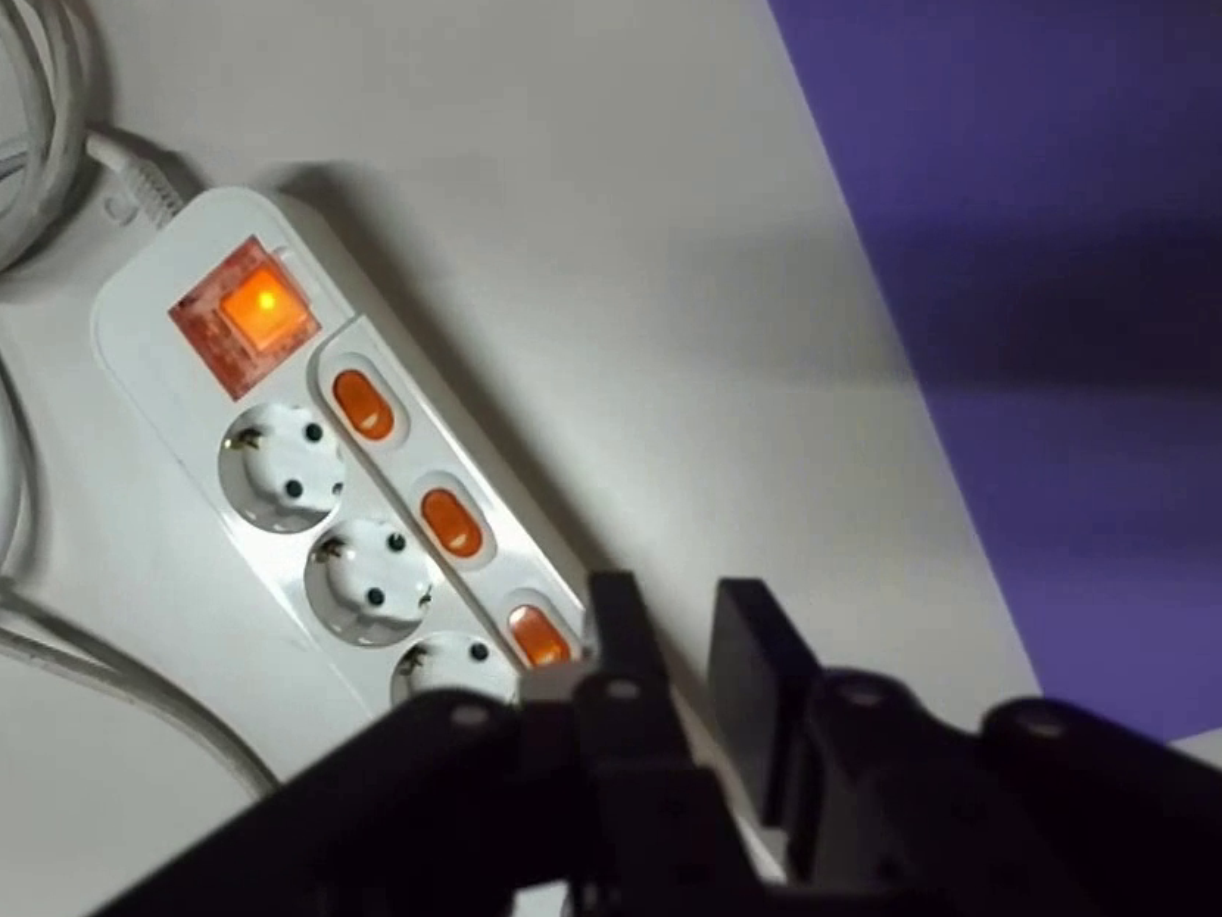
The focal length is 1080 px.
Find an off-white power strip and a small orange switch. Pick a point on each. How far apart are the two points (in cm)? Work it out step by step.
Off-white power strip: pixel (404, 549), depth ~ 31.9 cm
Small orange switch: pixel (365, 406), depth ~ 29.9 cm
Gap in the image plane ~ 4.1 cm
Depth gap = 31.9 - 29.9 = 2.0 cm
Total distance = sqrt(gap in the image plane**2 + depth gap**2) = sqrt(4.1**2 + 2.0**2) = 4.6 cm
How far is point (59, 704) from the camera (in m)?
0.39
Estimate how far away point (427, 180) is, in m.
0.32
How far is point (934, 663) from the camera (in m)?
0.32
